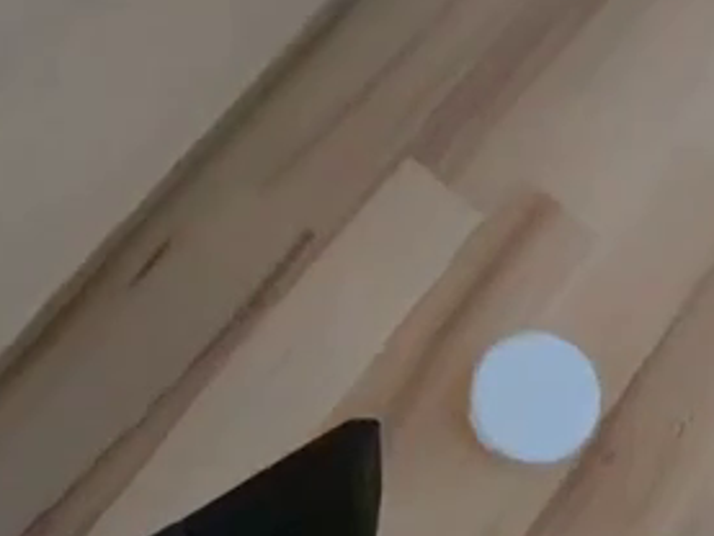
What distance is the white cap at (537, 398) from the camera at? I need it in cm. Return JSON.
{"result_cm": 27.6}
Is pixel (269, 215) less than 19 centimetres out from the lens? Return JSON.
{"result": false}
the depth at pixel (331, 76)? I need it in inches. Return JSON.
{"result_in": 14.4}
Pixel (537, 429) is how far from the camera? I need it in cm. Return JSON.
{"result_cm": 27.4}
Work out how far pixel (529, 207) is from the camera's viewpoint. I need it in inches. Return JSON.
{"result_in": 14.1}
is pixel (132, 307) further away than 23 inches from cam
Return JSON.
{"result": false}
